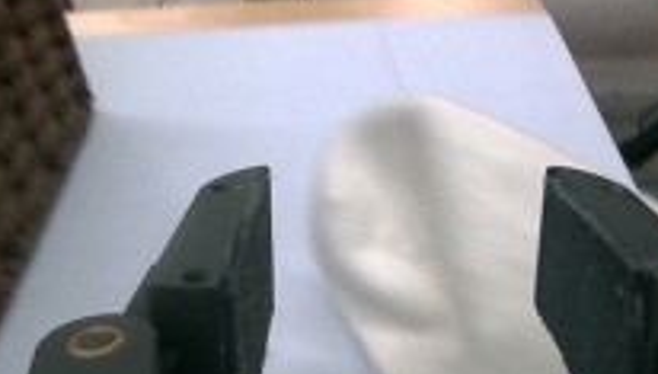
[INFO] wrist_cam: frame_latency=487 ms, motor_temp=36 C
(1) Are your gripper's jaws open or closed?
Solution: The gripper's jaws are open.
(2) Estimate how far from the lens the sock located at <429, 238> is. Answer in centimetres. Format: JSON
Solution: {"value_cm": 23.1}
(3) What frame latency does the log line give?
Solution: 487 ms
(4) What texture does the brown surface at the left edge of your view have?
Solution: A woven texture
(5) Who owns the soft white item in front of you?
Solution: Can't tell from the photo
